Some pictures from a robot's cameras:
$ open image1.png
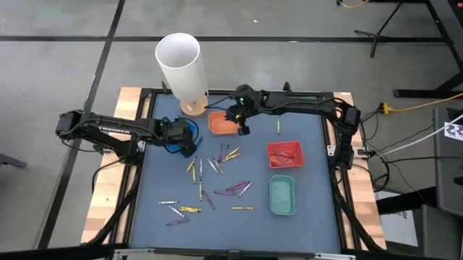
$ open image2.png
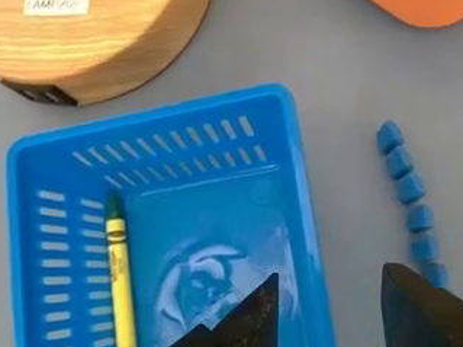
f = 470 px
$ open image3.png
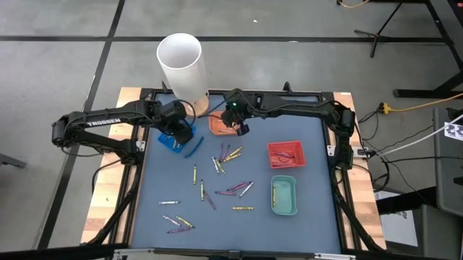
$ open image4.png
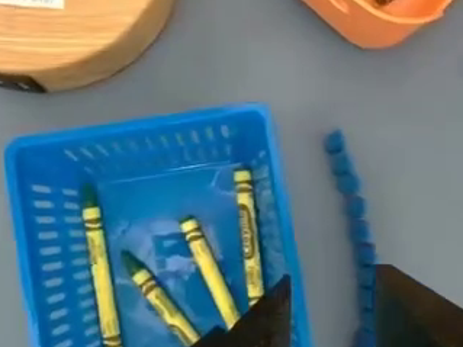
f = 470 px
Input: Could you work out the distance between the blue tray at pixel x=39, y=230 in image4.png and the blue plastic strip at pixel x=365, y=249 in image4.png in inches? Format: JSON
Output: {"estimate_in": 6.2}
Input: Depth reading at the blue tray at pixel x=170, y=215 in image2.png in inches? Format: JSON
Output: {"estimate_in": 8.9}
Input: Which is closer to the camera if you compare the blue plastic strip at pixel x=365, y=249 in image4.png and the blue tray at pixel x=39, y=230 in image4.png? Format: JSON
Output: {"estimate": "blue tray"}
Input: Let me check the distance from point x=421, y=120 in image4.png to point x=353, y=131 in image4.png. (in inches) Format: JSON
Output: {"estimate_in": 1.6}
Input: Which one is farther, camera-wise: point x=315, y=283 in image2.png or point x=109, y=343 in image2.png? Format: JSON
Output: {"estimate": "point x=109, y=343 in image2.png"}
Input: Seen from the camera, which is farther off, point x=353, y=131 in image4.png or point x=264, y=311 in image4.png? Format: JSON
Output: {"estimate": "point x=353, y=131 in image4.png"}
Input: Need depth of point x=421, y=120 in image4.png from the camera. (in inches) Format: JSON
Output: {"estimate_in": 10.2}
